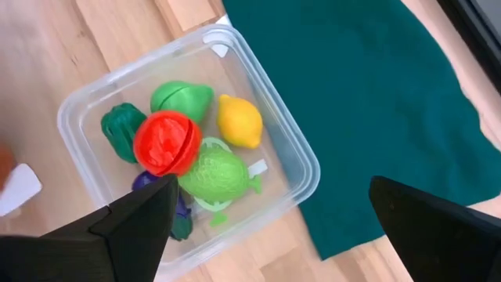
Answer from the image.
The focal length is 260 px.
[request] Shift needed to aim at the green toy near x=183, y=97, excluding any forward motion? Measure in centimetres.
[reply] 6.9 cm left, 1.3 cm up
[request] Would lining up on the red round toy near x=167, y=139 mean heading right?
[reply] no
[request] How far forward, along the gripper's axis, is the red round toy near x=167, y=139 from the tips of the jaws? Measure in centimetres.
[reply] 8.5 cm
